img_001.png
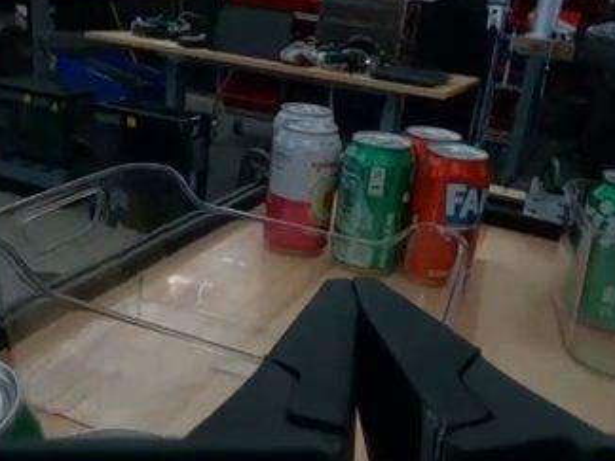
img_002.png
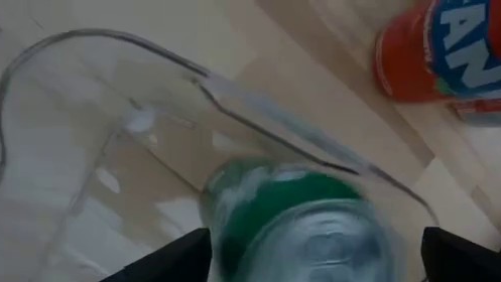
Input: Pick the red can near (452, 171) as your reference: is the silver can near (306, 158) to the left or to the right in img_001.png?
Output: left
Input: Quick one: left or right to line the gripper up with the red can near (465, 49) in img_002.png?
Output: right
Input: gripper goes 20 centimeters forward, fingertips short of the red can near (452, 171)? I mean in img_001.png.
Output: yes
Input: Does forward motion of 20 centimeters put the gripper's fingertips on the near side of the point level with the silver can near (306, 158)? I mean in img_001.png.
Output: yes
